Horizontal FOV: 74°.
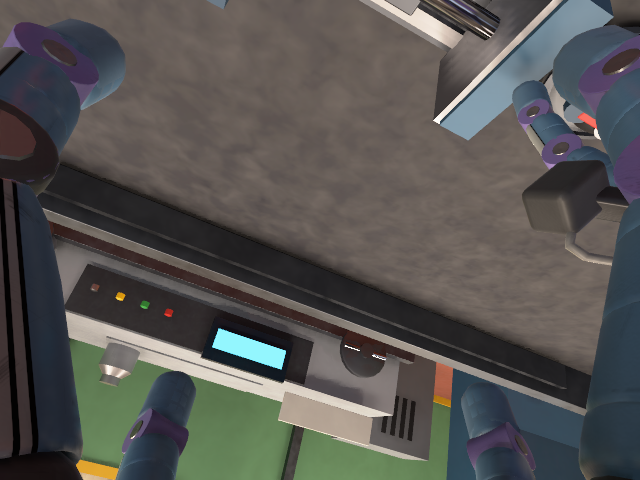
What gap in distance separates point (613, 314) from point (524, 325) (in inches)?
41.48

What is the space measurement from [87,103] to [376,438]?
352.0 cm

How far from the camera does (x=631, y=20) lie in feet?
1.293

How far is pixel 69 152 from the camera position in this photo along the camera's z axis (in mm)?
789

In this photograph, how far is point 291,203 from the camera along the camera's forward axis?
2.542ft

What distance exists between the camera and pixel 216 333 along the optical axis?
2192 millimetres

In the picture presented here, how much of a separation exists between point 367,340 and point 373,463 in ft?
10.228

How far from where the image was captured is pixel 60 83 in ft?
0.318

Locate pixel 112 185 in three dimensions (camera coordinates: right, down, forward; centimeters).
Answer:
(-40.8, -10.7, 83.8)

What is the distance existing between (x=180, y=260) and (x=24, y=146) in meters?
0.813

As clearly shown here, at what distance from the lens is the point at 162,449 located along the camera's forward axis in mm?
170

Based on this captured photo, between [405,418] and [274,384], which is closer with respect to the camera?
[274,384]

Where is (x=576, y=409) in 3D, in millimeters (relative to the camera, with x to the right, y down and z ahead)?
(689, 455, 1145)

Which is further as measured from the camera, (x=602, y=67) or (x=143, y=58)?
(x=143, y=58)

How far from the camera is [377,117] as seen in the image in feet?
1.833

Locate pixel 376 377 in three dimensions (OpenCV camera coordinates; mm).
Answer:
(332, 809, 2505)

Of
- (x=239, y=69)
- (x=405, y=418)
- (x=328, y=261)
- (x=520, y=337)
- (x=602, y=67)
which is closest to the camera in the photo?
(x=602, y=67)

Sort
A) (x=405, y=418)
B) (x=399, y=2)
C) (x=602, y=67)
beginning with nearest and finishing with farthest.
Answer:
(x=602, y=67) → (x=399, y=2) → (x=405, y=418)

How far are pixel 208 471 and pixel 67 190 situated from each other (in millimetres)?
4105

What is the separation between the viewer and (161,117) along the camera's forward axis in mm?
651

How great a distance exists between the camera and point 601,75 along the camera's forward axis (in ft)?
0.341

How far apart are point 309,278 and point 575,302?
54.5cm
